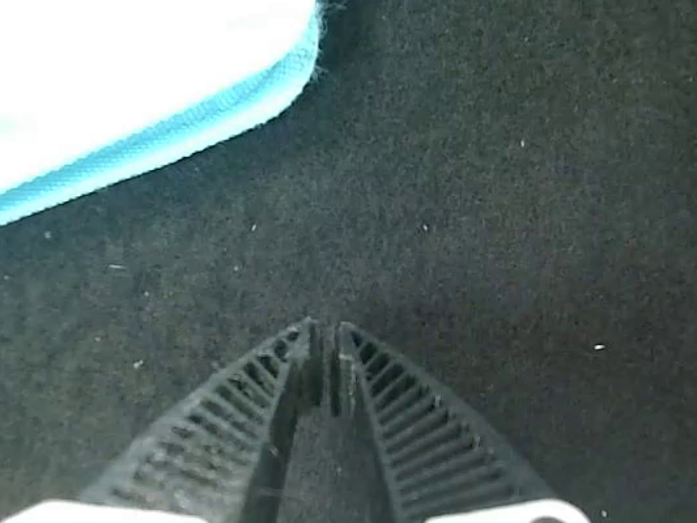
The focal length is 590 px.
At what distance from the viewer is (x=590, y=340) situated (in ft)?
0.448

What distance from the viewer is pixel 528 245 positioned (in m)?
0.139

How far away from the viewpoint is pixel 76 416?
0.476 ft

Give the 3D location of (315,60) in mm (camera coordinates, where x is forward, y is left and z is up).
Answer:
(145, 8, 49)

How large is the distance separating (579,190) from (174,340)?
0.103 metres

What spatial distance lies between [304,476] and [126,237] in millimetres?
72

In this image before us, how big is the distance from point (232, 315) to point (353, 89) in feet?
0.204

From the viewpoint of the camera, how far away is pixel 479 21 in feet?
0.466

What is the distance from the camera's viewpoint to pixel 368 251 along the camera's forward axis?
5.54 inches

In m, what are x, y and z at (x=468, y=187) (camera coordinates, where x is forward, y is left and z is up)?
(0.140, -0.029, 0.018)

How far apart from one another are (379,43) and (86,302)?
95 millimetres

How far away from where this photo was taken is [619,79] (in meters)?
0.139

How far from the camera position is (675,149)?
136 mm

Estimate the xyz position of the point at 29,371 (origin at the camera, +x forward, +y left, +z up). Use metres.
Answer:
(0.147, 0.077, -0.027)

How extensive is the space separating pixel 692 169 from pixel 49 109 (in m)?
0.155

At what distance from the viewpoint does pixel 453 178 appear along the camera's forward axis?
14.1 centimetres

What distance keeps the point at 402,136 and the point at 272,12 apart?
4.4 cm

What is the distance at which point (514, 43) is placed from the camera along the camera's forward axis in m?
0.141
